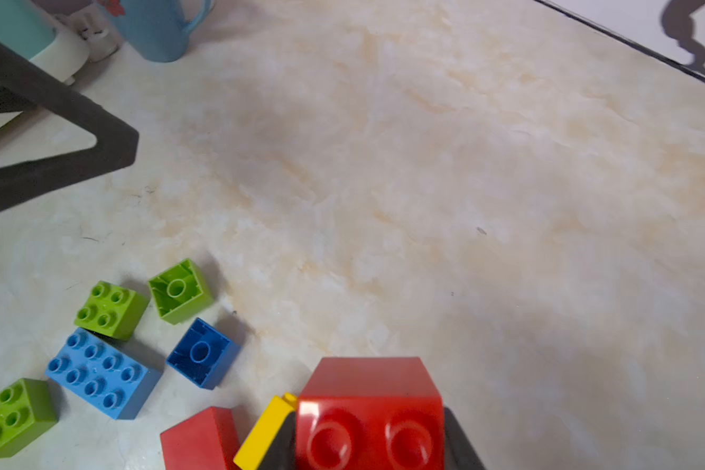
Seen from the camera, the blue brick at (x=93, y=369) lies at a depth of 236mm.
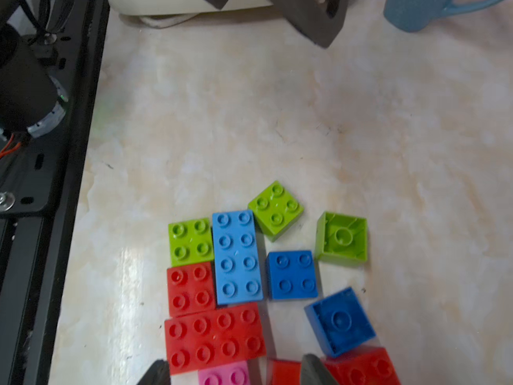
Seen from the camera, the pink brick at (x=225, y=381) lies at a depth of 165mm.
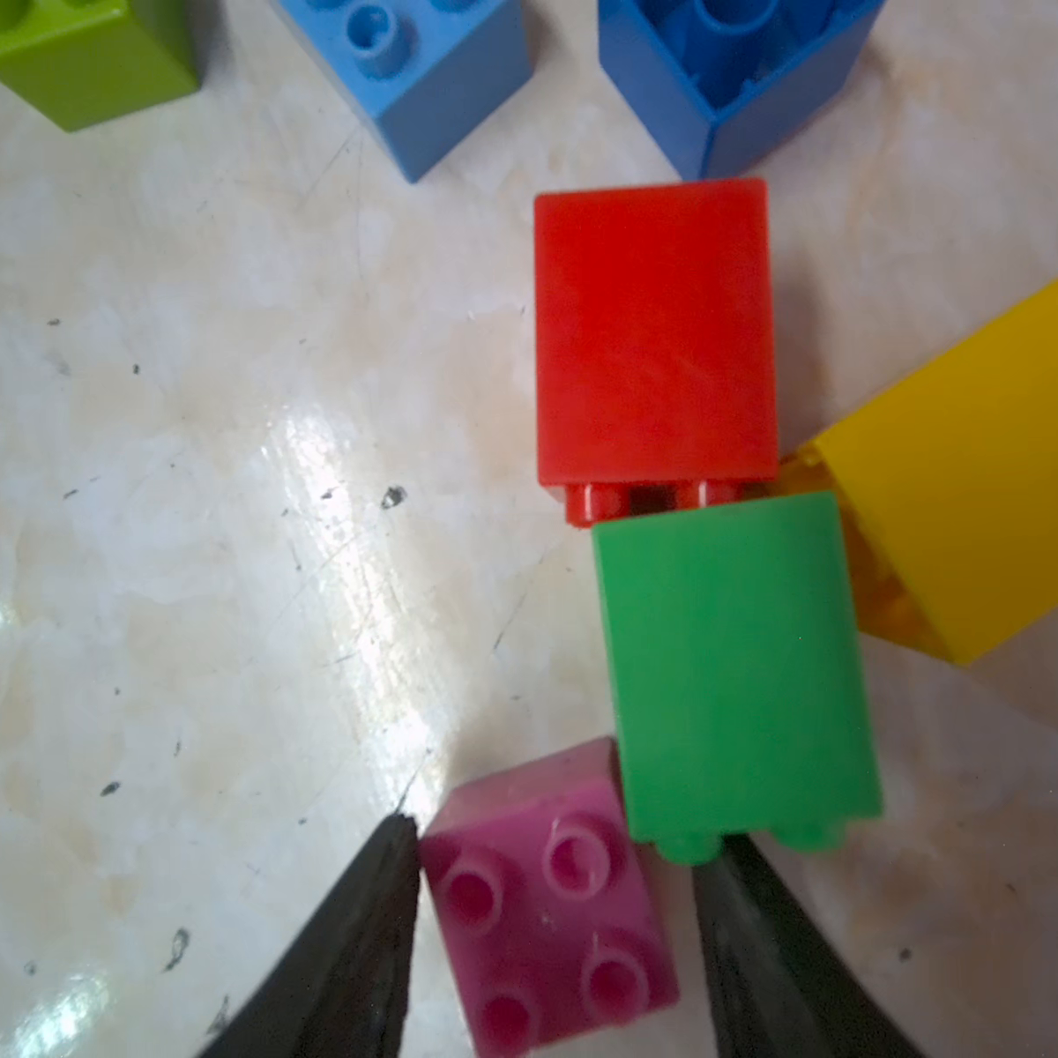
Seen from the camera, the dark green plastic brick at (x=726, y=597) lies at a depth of 76mm.
